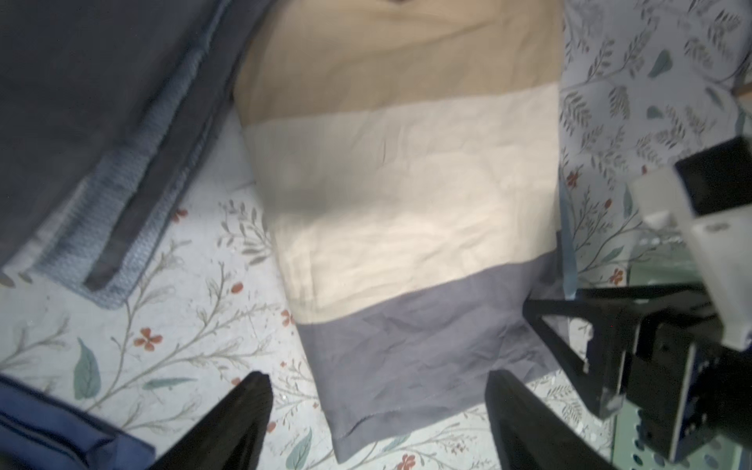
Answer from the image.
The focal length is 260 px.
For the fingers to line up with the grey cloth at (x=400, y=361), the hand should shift 1.9 cm right.
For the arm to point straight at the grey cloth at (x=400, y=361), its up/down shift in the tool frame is 7.9 cm down.
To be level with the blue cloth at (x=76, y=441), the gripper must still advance 2.3 cm.
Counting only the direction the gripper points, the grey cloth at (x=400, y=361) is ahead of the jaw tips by 7.2 cm.
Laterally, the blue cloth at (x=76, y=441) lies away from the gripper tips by 17.5 cm left.
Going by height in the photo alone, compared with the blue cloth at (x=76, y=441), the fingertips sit higher.
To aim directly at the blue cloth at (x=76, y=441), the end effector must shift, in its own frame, down.
